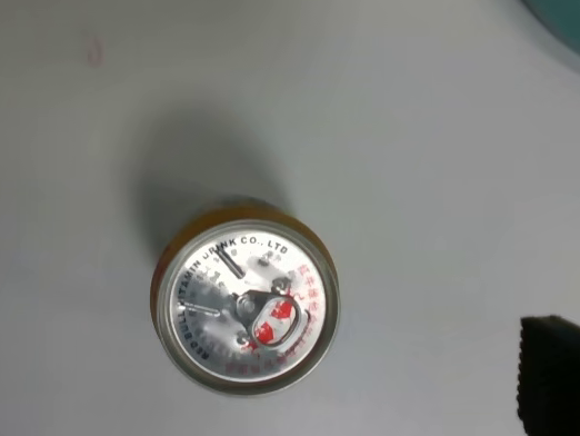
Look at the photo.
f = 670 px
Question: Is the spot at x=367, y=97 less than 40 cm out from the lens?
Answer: yes

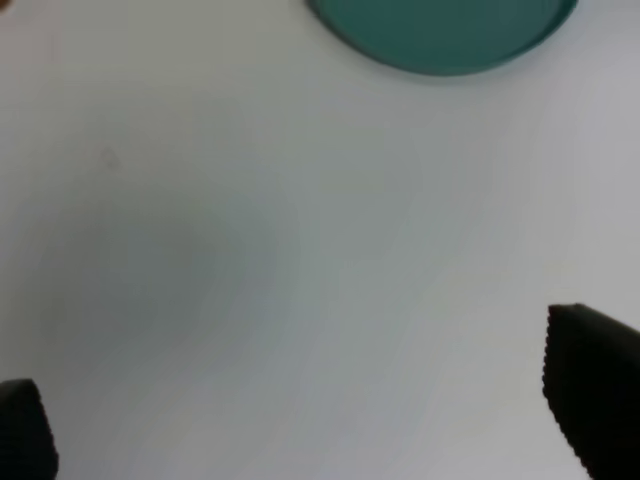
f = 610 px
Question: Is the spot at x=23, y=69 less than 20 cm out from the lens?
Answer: no

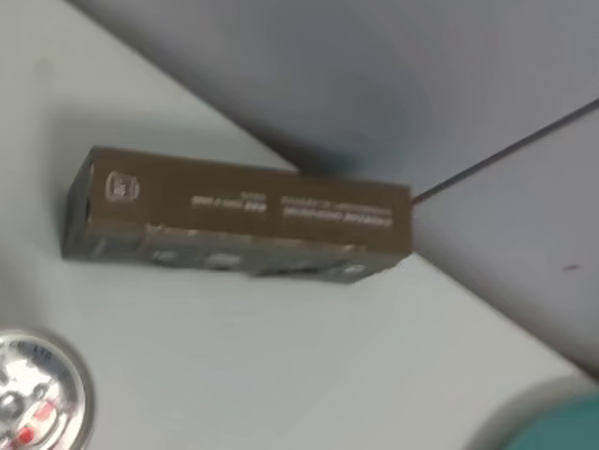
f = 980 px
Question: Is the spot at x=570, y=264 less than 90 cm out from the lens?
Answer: yes

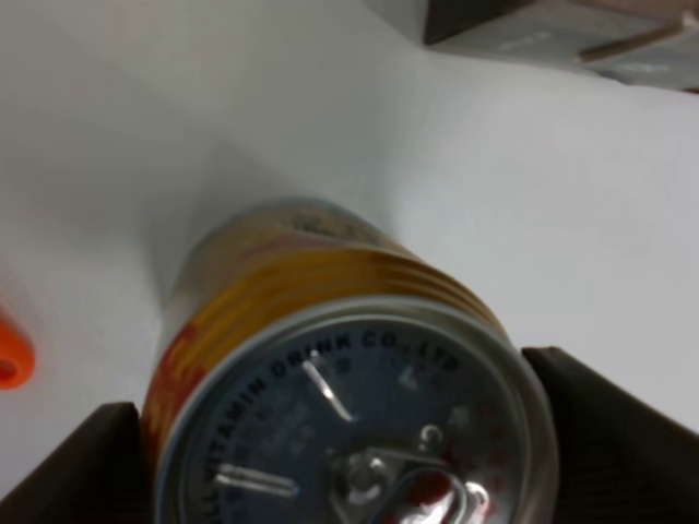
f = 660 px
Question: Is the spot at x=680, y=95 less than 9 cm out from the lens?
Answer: no

